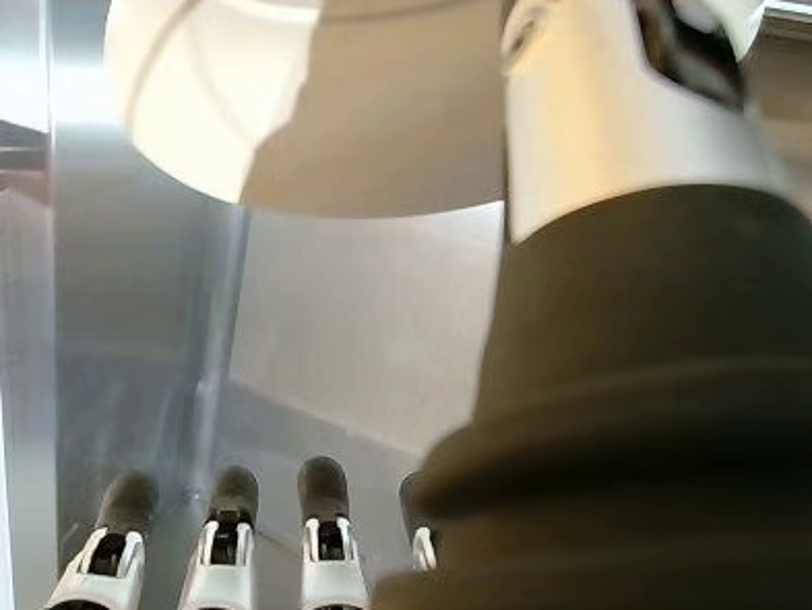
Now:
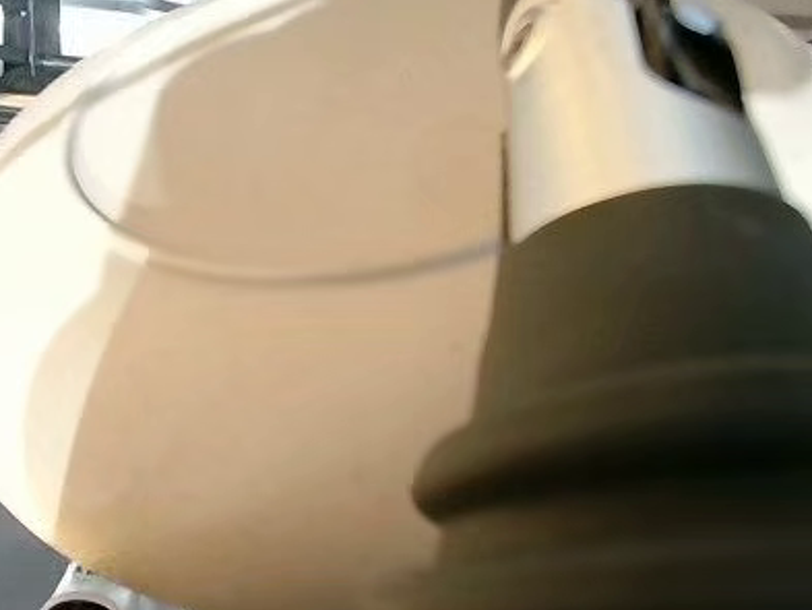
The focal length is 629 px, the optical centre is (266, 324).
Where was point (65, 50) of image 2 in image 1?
out of view
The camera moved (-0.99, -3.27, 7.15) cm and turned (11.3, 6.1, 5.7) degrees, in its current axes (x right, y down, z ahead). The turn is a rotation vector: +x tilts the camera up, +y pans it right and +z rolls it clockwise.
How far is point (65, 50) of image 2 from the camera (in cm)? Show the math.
In image 1: out of view, so can't triangulate
Depth by eye ≈ 22.9 cm
